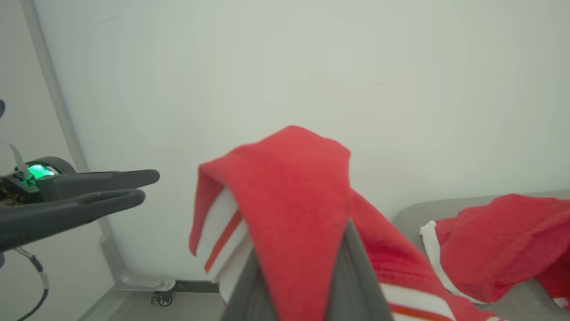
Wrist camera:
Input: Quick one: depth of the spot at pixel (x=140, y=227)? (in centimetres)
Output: 77.6 cm
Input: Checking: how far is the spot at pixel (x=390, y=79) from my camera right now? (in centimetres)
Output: 50.4 cm
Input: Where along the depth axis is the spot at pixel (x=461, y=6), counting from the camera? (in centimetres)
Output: 43.4 cm
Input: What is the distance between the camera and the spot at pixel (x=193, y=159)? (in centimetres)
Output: 66.2 cm
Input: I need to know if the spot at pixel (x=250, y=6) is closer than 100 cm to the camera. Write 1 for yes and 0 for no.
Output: 1
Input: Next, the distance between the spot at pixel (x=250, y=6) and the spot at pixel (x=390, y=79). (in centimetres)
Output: 33.5 cm
